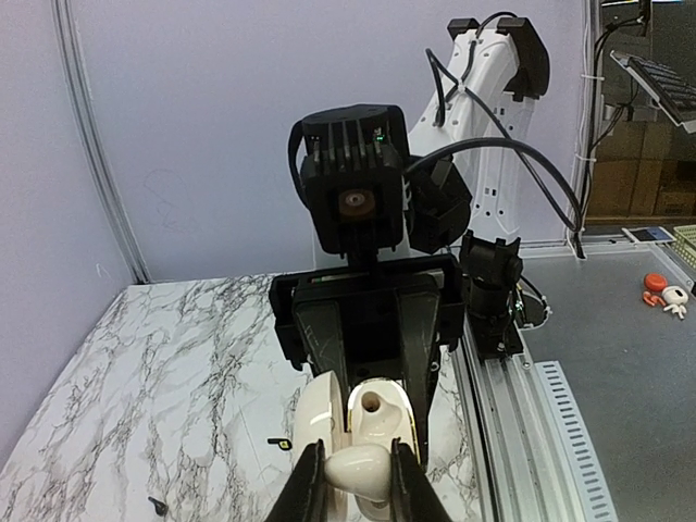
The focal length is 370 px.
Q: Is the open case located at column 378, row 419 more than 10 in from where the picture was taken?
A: No.
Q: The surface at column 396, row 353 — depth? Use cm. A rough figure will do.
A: 20 cm.
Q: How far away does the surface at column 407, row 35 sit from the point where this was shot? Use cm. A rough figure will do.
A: 53 cm.
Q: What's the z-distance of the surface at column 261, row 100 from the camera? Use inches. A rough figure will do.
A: 24 in.
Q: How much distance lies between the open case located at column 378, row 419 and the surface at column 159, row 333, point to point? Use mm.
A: 618 mm.
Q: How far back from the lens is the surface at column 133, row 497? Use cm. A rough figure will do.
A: 34 cm.
